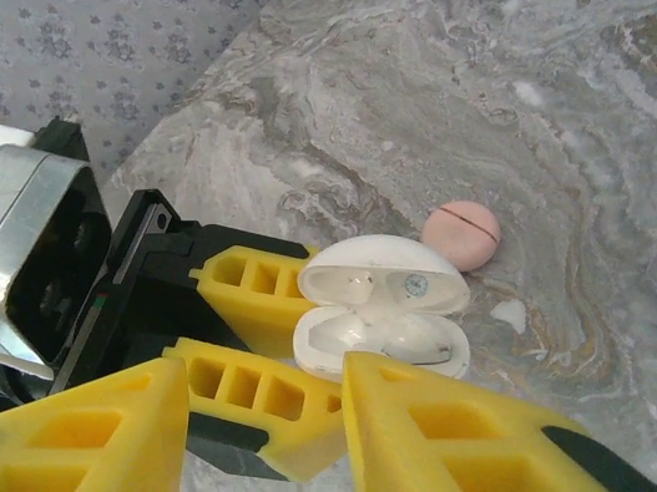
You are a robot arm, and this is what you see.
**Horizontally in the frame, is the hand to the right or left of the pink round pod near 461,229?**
left

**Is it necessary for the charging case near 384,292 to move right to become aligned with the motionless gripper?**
no

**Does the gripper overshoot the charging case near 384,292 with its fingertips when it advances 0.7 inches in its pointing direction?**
no

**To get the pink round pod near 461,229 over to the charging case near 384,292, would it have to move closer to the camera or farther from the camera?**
closer

